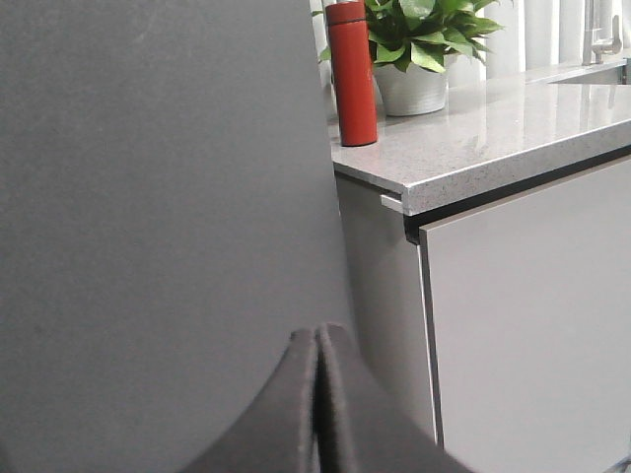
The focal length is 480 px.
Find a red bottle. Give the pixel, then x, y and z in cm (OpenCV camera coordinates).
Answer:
(352,74), at (7.3, -27.4, 88.3)

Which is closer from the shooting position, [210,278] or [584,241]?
[210,278]

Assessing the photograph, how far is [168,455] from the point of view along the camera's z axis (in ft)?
1.787

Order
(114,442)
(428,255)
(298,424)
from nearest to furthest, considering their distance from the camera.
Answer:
(298,424)
(114,442)
(428,255)

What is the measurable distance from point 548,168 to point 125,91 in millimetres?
637

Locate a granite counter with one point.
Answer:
(493, 129)

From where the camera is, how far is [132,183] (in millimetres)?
470

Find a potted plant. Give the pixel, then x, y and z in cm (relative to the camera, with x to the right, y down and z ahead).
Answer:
(414, 50), at (22.4, -38.3, 107.1)

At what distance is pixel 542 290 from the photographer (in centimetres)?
83.7

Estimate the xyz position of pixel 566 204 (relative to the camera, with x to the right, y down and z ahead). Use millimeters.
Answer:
(419, -34, 807)

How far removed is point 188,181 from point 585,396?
3.002 feet

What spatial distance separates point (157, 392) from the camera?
1.728ft

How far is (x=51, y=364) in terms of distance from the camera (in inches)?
17.87

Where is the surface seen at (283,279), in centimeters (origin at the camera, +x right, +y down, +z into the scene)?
(-3.7, 6.9, 61.8)

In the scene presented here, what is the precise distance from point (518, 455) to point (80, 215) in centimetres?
87.5

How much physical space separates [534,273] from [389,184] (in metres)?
0.315

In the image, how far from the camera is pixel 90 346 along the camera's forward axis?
0.474 meters

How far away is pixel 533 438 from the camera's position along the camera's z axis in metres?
0.922

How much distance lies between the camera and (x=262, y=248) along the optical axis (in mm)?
591

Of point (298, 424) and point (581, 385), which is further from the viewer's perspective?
point (581, 385)
